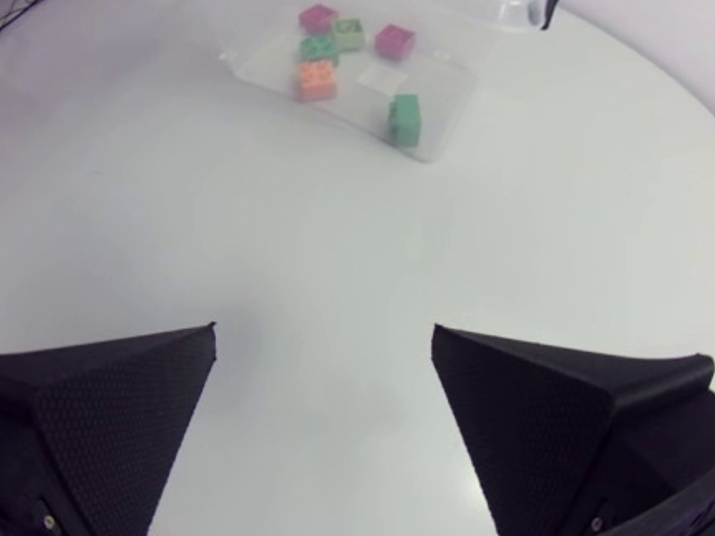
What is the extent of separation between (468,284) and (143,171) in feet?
0.972

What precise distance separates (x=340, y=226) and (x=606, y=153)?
292 millimetres

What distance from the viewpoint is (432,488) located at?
0.738 ft

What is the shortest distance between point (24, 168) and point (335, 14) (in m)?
0.392

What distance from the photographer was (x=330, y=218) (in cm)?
28.7

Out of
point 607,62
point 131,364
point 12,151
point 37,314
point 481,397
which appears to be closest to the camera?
point 131,364

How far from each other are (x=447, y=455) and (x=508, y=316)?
110 mm

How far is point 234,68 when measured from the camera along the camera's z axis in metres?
0.326

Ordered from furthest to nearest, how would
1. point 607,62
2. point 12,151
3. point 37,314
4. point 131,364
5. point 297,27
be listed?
point 607,62 → point 12,151 → point 37,314 → point 297,27 → point 131,364

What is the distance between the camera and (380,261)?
0.910 feet

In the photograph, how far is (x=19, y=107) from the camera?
13.14 inches

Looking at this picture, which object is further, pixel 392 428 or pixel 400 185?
pixel 400 185

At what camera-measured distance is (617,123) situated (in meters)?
0.339

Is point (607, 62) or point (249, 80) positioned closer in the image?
point (249, 80)

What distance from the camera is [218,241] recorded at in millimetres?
278

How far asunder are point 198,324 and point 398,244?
0.160 meters

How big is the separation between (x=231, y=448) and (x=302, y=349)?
0.088 m

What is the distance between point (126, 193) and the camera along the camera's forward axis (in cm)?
29.0

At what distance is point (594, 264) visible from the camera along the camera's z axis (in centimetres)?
28.1

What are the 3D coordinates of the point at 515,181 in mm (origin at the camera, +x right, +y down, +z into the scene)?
(139, -73, 304)

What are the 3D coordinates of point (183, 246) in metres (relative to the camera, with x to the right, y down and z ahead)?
(-0.137, -0.016, 0.276)

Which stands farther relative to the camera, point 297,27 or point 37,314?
point 37,314

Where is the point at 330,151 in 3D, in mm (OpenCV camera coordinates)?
(-22, -98, 308)
